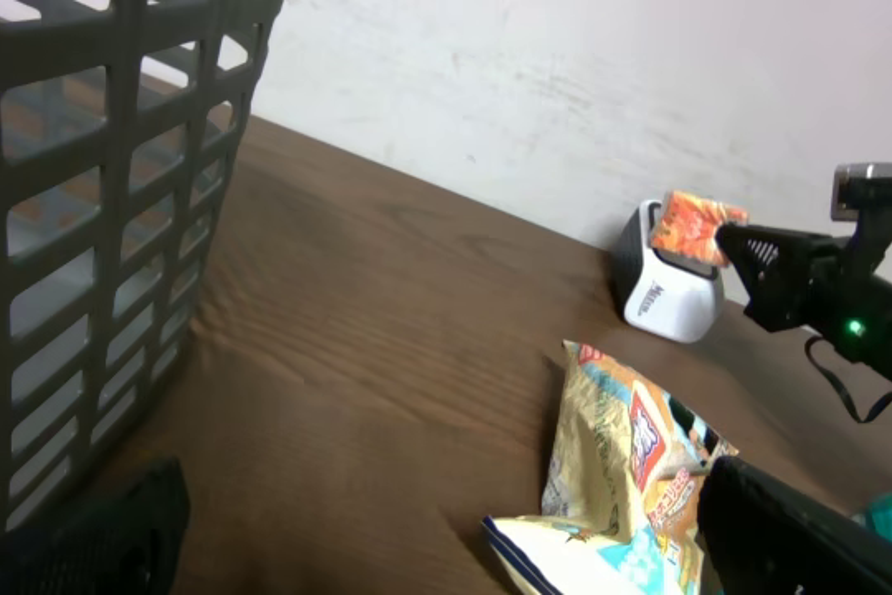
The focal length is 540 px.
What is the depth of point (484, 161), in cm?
60.3
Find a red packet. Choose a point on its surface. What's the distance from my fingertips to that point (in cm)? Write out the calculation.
Where the fingertips would meet: pixel (434, 489), depth: about 9.5 cm
Red packet: pixel (694, 215), depth: about 48.5 cm
Forward = object depth - fingertip depth = 48.5 - 9.5 = 39.0 cm
Right of the fingertips: about 23.2 cm
Down from the fingertips: about -10.9 cm
Distance = sqrt(forward^2 + right^2 + down^2) = sqrt(39.0^2 + 23.2^2 + (-10.9)^2) = 46.7 cm
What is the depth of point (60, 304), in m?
0.14
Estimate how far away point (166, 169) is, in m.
0.16
